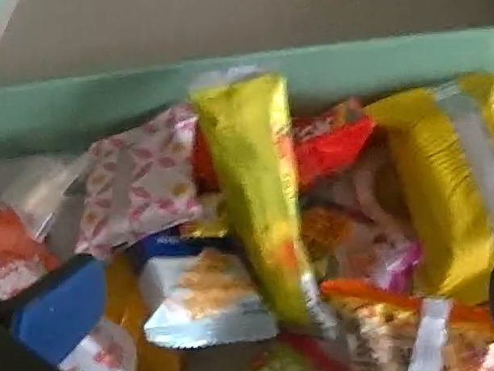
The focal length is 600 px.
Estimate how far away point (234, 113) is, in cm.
24.2
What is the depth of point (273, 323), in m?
0.233
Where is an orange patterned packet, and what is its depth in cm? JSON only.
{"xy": [425, 352], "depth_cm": 19.0}
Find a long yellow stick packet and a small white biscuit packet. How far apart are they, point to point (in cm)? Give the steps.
Long yellow stick packet: at (256, 191), depth ≈ 23.6 cm
Small white biscuit packet: at (204, 299), depth ≈ 22.4 cm
Gap across the image ≈ 4.6 cm
Depth gap = 23.6 - 22.4 = 1.2 cm
Total distance = sqrt(gap across the image^2 + depth gap^2) = sqrt(4.6^2 + 1.2^2) = 4.8 cm
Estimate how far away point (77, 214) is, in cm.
27.7
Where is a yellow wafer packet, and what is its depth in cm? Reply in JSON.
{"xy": [457, 191], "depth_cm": 23.8}
